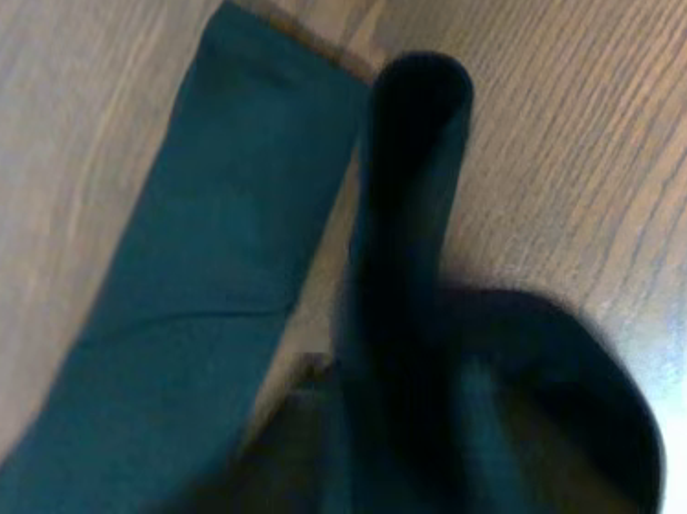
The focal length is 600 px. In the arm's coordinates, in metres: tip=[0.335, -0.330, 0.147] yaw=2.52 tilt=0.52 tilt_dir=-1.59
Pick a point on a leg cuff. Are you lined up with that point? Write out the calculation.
Leg cuff: at (228, 202)
Going straight down, the gripper lands at: (516, 266)
Offset right in the picture ≈ -0.135 m
Offset up in the picture ≈ 0.022 m
Picture right, in the arm's axes = (cos(yaw), sin(yaw)) = (cos(2.52), sin(2.52)) = (-0.813, 0.582)
Picture up, in the arm's axes = (-sin(yaw), cos(yaw)) = (-0.582, -0.813)
Move = offset right × picture right + offset up × picture up = -0.135 × (-0.813, 0.582) + 0.022 × (-0.582, -0.813) = (0.097, -0.096) m
Goal = tip + move = (0.335, -0.330) + (0.097, -0.096) = (0.432, -0.426) m
Distance to move = √(0.097² + (-0.096)²) = 0.136 m
Lined up (within 0.02 m)? 0.136 ≥ 0.02, so no
